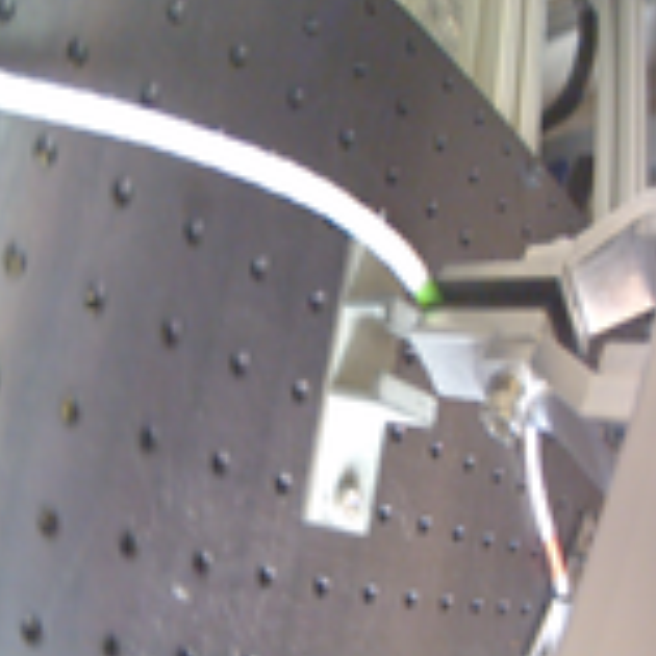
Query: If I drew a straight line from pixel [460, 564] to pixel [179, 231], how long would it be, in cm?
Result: 17.0 centimeters
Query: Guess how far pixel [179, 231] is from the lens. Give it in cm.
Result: 16.2 centimeters
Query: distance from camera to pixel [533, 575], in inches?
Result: 11.1 inches
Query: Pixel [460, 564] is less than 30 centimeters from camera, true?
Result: yep
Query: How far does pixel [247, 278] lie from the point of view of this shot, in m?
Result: 0.176 meters
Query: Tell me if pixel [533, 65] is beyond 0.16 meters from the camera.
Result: yep
